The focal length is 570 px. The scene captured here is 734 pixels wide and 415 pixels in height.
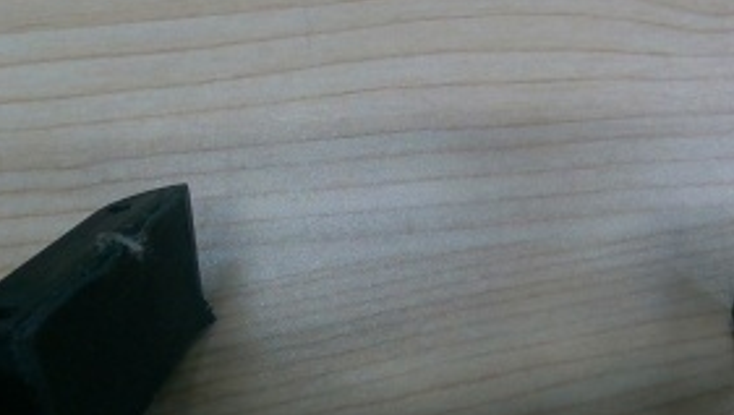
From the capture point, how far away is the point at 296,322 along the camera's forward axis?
9.9 centimetres

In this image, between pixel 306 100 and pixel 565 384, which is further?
pixel 306 100

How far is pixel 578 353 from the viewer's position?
0.092 m

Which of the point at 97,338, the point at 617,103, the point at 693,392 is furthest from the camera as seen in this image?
the point at 617,103

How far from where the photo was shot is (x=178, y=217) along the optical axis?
0.082m

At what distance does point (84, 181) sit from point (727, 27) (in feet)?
0.450

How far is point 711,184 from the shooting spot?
102 mm

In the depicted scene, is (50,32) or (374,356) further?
(50,32)

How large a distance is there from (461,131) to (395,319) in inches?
1.55

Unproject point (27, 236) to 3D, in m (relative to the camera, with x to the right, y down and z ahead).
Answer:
(-0.062, 0.005, 0.109)

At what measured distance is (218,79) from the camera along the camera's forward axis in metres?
0.120

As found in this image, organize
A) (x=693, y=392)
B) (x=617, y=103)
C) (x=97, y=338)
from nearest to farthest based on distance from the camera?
(x=97, y=338) → (x=693, y=392) → (x=617, y=103)

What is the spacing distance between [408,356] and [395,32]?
6.8 cm

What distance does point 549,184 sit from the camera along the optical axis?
105mm

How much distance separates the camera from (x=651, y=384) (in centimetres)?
8.9

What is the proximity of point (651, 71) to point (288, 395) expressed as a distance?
0.095m

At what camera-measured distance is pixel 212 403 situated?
95 mm

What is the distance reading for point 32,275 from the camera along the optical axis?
0.066 m

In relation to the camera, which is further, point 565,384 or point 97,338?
point 565,384

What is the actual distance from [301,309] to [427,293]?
0.072 feet

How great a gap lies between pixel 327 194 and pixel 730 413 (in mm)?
78

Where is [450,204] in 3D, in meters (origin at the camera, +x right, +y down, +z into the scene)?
(0.016, -0.001, 0.105)

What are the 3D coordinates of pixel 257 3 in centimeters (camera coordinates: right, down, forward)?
(-2.4, -4.5, 12.8)
